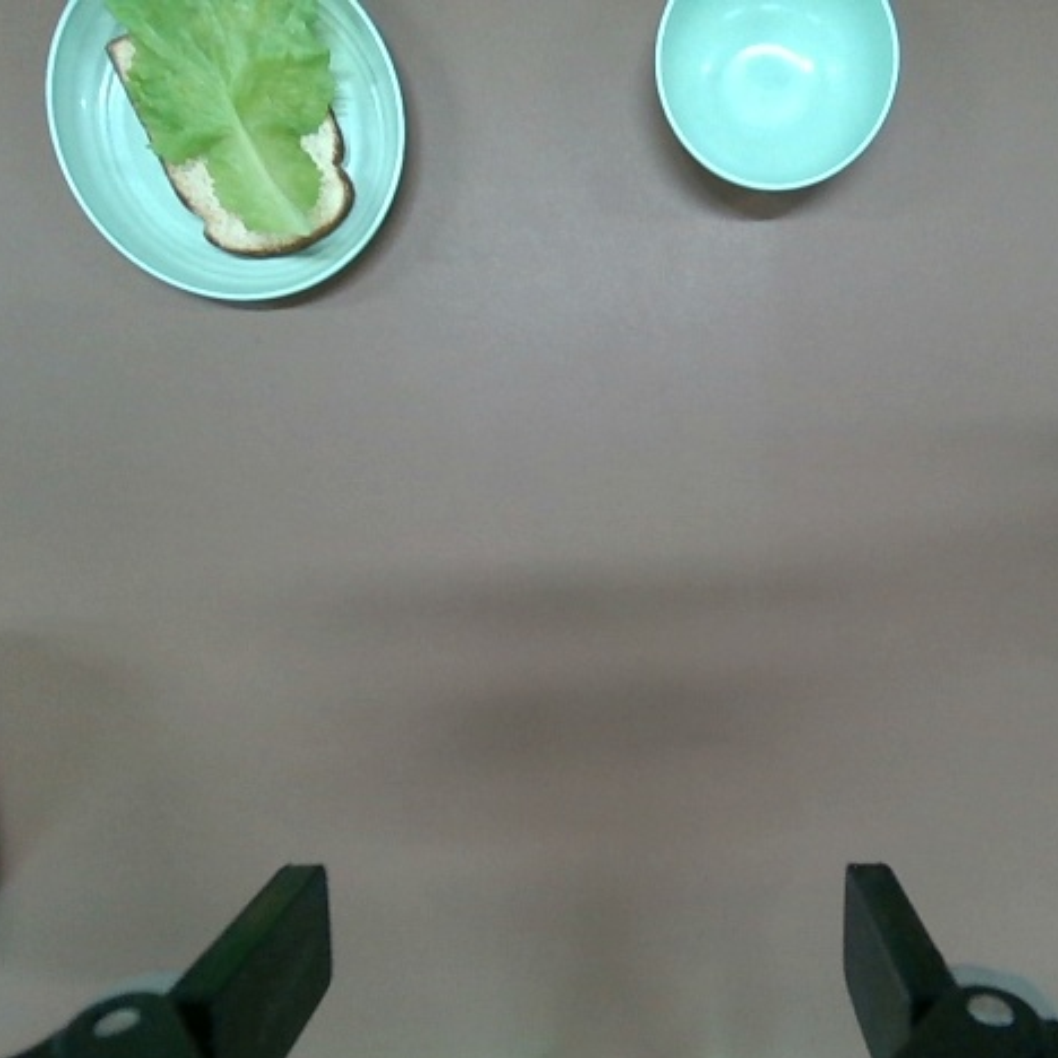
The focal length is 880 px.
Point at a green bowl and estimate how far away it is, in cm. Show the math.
Position in the image: (776, 89)
Edge pixels: (661, 94), (894, 94)
Size in the image = 894 - 661 = 233 px
True size: about 13.2 cm
Depth = focal length * true size / size in the image = 880 * 13.2 / 233 = 49.9 cm
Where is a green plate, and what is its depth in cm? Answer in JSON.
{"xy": [123, 191], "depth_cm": 51.9}
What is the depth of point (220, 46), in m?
0.49
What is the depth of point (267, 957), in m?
0.13
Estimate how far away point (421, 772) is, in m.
0.61
